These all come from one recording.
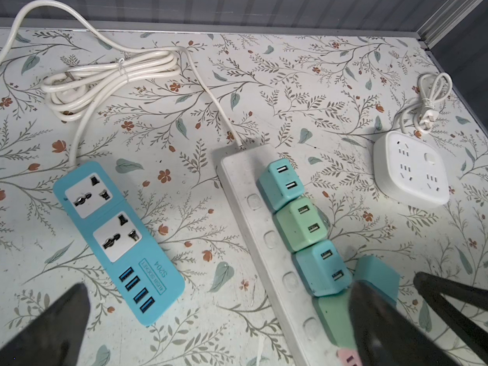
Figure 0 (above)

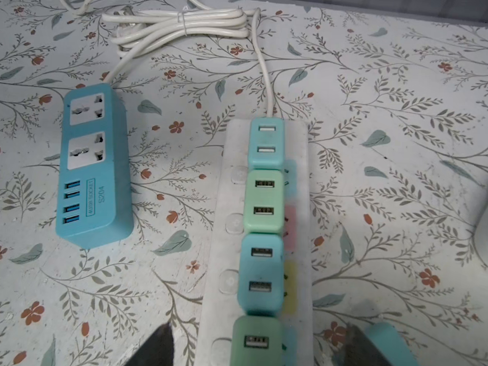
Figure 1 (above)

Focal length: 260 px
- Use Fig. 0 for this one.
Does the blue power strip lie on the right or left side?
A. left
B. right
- A. left
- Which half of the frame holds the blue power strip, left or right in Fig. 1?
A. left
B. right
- A. left
